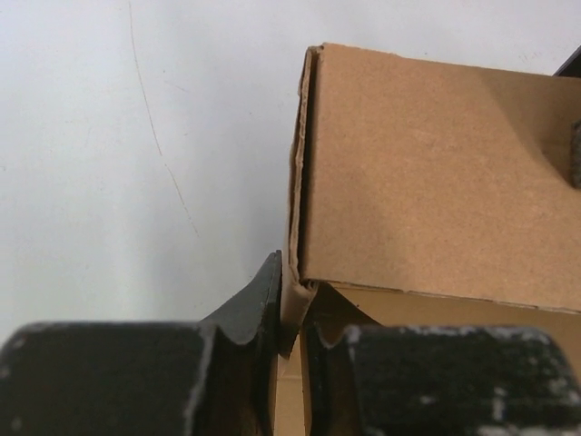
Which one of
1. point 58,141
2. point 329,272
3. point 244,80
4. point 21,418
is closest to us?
point 21,418

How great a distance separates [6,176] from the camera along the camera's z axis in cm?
24.6

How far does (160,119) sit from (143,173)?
5.2 centimetres

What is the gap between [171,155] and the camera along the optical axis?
0.881ft

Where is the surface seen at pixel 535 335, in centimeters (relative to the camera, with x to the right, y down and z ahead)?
(2.3, 1.1, 3.3)

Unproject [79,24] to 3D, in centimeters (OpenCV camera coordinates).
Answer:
(-19.5, -17.5, 31.9)

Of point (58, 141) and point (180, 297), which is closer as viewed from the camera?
point (180, 297)

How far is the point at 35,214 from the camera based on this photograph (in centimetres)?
23.6

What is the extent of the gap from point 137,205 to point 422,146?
0.220 metres

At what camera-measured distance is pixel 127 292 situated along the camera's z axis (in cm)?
22.1

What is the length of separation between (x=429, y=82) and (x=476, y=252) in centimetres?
4.1

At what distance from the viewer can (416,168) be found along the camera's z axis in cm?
7.5

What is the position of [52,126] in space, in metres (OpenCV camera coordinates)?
(-0.185, -0.069, 0.268)

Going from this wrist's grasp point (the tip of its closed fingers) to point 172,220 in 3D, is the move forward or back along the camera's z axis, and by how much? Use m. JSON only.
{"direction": "forward", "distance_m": 0.096}

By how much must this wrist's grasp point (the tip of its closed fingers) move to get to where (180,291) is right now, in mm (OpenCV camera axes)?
(-71, 29, 75)

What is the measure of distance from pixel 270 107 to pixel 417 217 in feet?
0.825

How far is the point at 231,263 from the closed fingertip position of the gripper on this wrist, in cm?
9.6

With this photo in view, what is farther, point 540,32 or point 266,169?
point 540,32

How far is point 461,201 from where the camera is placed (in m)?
0.073

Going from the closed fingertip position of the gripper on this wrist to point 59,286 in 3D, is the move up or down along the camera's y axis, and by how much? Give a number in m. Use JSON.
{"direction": "down", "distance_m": 0.025}

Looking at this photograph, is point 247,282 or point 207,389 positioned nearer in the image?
point 207,389

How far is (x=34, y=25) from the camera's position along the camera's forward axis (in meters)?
0.312

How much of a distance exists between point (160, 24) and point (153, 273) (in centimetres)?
24.3

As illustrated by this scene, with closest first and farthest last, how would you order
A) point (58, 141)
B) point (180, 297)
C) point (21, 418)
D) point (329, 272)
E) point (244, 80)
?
point (21, 418) < point (329, 272) < point (180, 297) < point (58, 141) < point (244, 80)

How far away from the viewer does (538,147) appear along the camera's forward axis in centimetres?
7.8

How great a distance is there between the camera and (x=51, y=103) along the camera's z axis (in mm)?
278

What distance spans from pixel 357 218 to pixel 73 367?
5.2 cm
